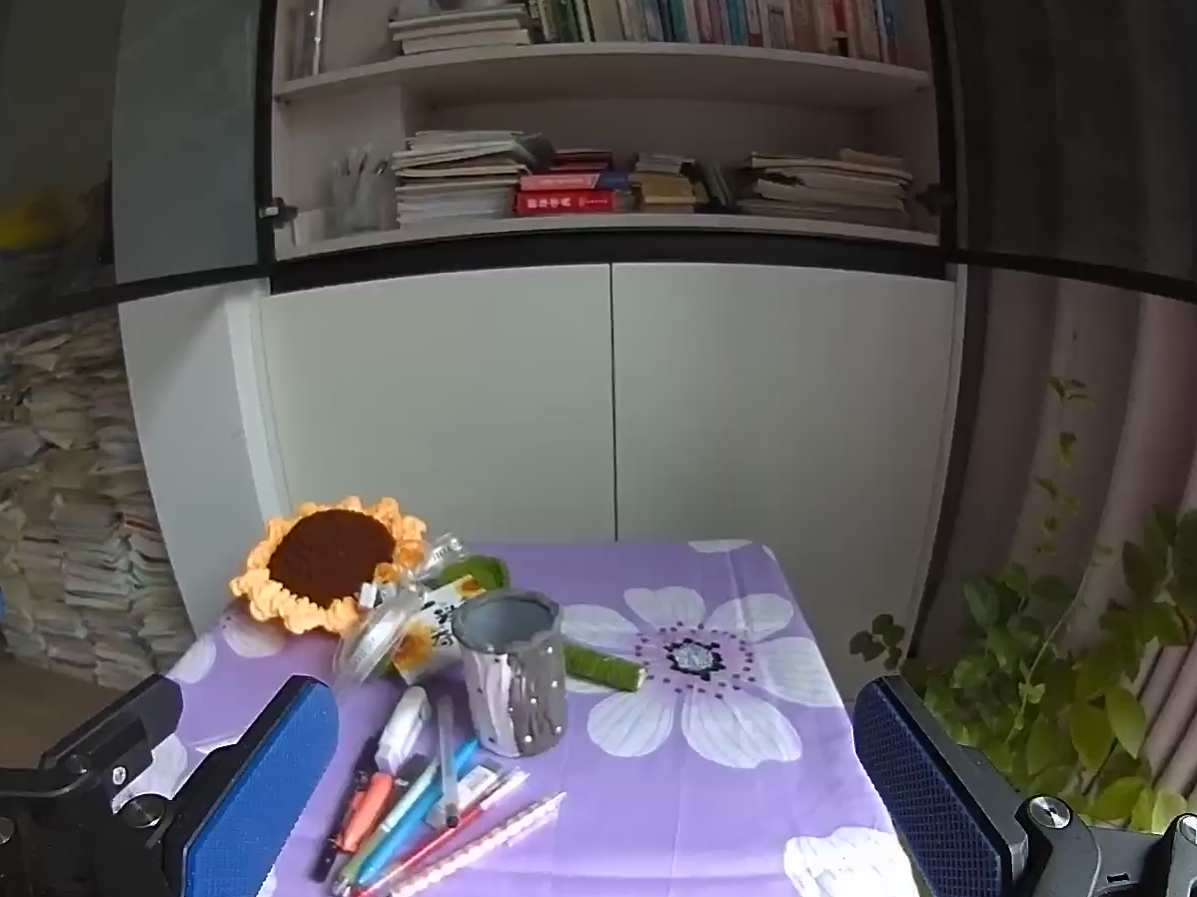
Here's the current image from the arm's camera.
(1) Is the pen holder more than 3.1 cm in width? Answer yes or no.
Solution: Yes.
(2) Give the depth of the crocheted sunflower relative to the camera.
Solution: About 52.3 cm.
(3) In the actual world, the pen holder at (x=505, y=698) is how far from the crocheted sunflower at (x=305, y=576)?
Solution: I get 26.3 cm.
